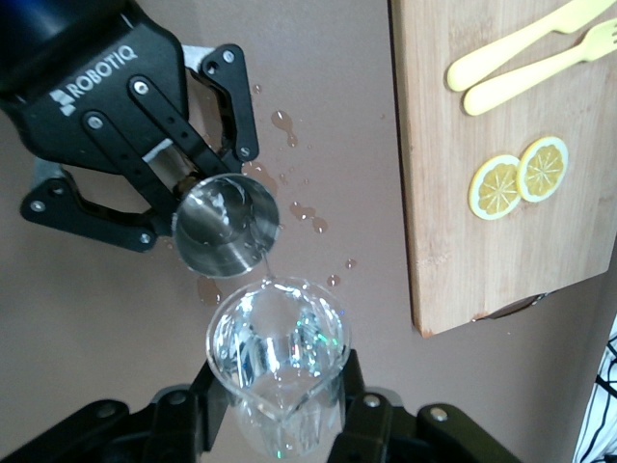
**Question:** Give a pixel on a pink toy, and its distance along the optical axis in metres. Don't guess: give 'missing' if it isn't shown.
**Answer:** missing

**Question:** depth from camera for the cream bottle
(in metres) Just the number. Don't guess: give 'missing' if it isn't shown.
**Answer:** missing

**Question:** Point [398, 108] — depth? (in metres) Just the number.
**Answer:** 0.289

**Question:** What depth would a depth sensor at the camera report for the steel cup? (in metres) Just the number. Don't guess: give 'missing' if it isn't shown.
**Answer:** 0.157

